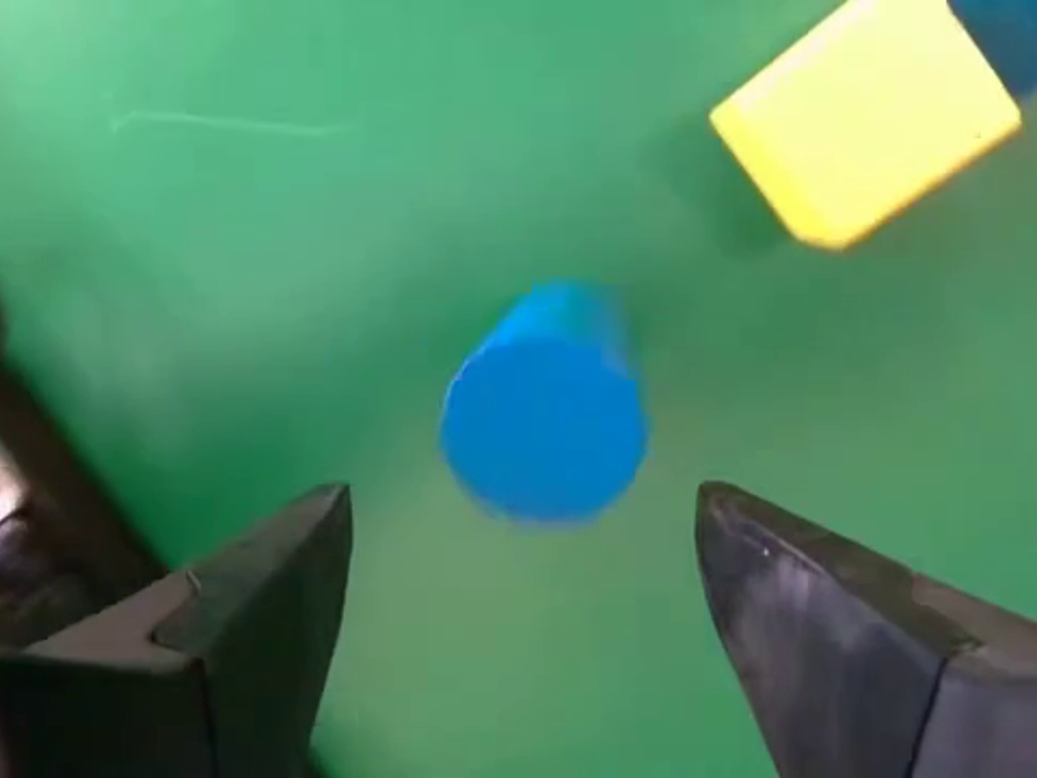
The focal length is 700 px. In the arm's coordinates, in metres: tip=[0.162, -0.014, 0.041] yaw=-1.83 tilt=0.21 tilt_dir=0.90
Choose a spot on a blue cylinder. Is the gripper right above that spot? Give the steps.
Blue cylinder: pixel (545, 428)
Where the gripper would land: (531, 516)
Error right in the image ≈ 0.002 m
Error up in the image ≈ 0.018 m
Image right, in the arm's axes = (cos(yaw), sin(yaw)) = (cos(-1.83), sin(-1.83)) = (-0.256, -0.967)
Image up, in the arm's axes = (-sin(yaw), cos(yaw)) = (0.967, -0.256)
Move = error right × image right + error up × image up = 0.002 × (-0.256, -0.967) + 0.018 × (0.967, -0.256) = (0.017, -0.007) m
New position = tip + move = (0.162, -0.014) + (0.017, -0.007) = (0.179, -0.021) m
Length of the move = √(0.017² + (-0.007)²) = 0.018 m
Lined up (within 0.02 m)? 0.018 < 0.02, so yes
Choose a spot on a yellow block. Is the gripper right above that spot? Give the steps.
Yellow block: pixel (878, 106)
Where the gripper would land: (531, 516)
Error right in the image ≈ 0.049 m
Error up in the image ≈ 0.062 m
Image right, in the arm's axes = (cos(yaw), sin(yaw)) = (cos(-1.83), sin(-1.83)) = (-0.256, -0.967)
Image up, in the arm's axes = (-sin(yaw), cos(yaw)) = (0.967, -0.256)
Move = error right × image right + error up × image up = 0.049 × (-0.256, -0.967) + 0.062 × (0.967, -0.256) = (0.047, -0.063) m
New position = tip + move = (0.162, -0.014) + (0.047, -0.063) = (0.209, -0.077) m
Length of the move = √(0.047² + (-0.063)²) = 0.079 m
Lined up (within 0.02 m)? 0.079 ≥ 0.02, so no
